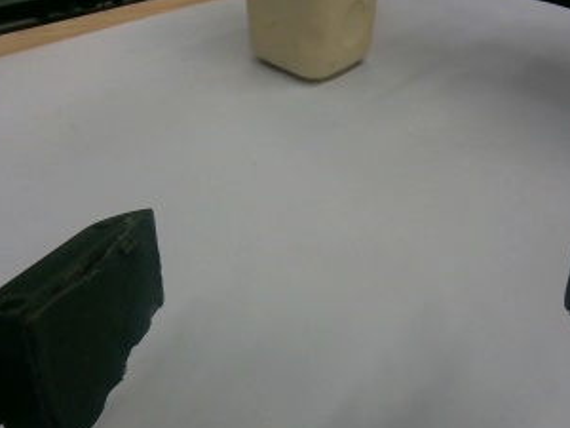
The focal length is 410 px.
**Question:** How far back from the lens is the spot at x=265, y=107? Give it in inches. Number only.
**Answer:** 11.8

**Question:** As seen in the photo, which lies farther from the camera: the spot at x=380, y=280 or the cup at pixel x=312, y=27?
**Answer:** cup at pixel x=312, y=27

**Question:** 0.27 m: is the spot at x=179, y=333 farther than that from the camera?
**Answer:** No.

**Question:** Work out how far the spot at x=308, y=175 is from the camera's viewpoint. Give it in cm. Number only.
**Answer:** 24.4

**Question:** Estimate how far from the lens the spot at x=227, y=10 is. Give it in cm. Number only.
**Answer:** 43.4

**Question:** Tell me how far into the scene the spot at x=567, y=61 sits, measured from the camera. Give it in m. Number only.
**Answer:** 0.364

